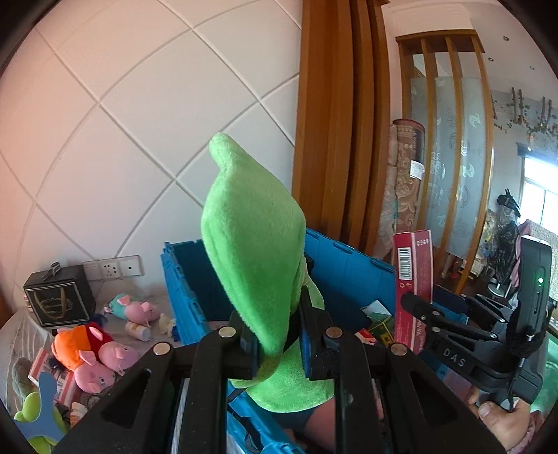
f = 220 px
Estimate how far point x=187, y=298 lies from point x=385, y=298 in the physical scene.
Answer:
Just about 39.4 centimeters.
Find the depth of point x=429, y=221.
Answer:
Close to 114.2 centimeters.
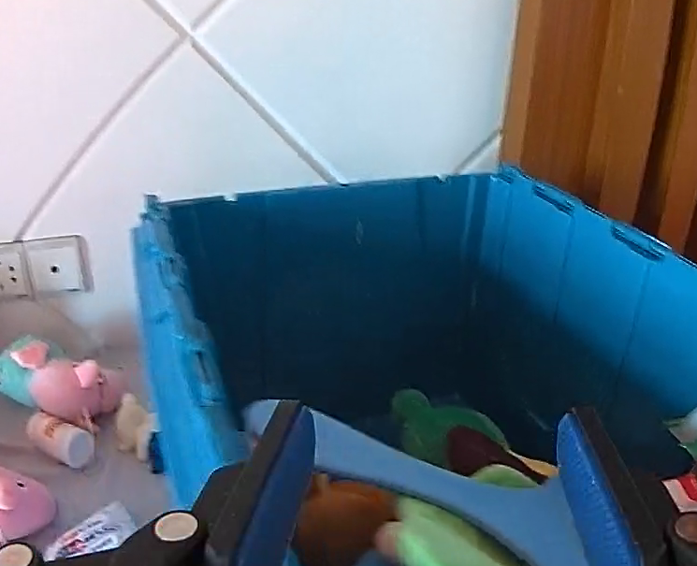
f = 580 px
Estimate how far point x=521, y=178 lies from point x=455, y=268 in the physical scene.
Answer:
Just about 12.9 centimeters.
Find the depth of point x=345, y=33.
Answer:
Close to 69.9 centimeters.
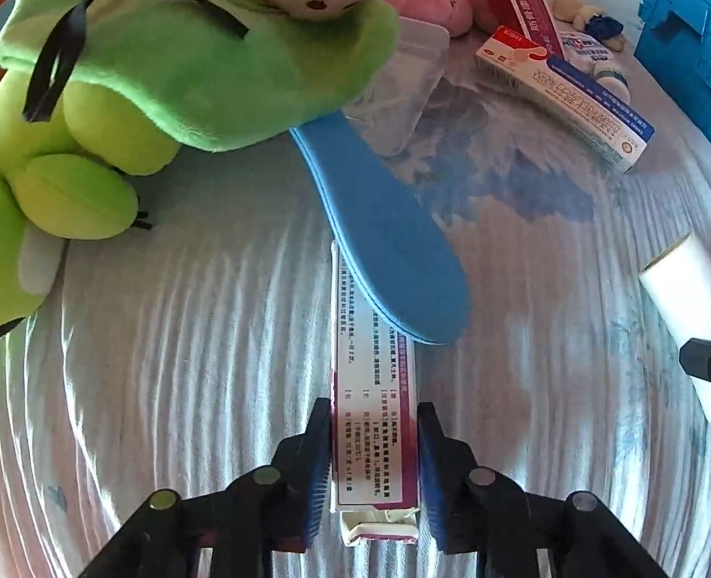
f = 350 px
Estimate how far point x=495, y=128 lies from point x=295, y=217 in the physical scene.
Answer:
Just about 13.0 centimeters.
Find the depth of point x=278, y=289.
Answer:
Close to 13.8 centimeters.
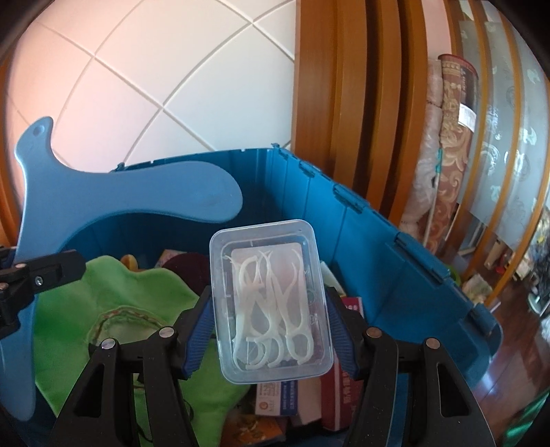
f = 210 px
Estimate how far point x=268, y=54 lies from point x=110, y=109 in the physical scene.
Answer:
Just about 57.3 centimeters.
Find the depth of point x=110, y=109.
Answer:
Close to 48.1 centimeters.
